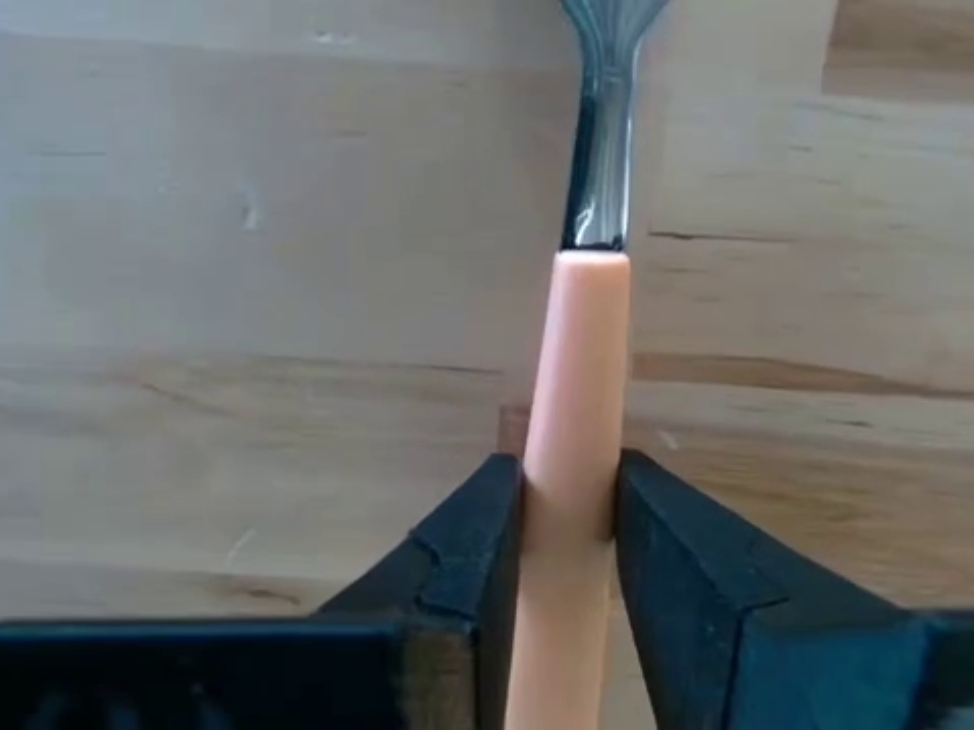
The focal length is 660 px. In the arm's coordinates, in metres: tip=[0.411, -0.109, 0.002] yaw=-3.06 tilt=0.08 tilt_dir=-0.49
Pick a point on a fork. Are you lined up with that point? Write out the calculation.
Fork: at (572, 395)
Going straight down, the gripper lands at: (571, 478)
Gap right in the picture ~ -0.001 m
Gap up in the picture ~ 0.018 m
Picture right, in the arm's axes = (cos(yaw), sin(yaw)) = (cos(-3.06), sin(-3.06)) = (-0.997, -0.082)
Picture up, in the arm's axes = (-sin(yaw), cos(yaw)) = (0.082, -0.997)
Move = gap right * picture right + gap up * picture up = -0.001 * (-0.997, -0.082) + 0.018 * (0.082, -0.997) = (0.002, -0.018) m
Target = tip + move = (0.411, -0.109) + (0.002, -0.018) = (0.413, -0.127) m
Length of the move = sqrt(0.002**2 + (-0.018)**2) = 0.018 m
Lined up (within 0.02 m)? 0.018 < 0.02, so yes
